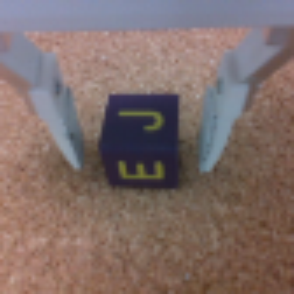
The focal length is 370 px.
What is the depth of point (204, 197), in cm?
19.0
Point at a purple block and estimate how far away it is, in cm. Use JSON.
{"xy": [138, 141], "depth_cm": 17.0}
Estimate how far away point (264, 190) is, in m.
0.190
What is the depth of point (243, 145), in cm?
20.8
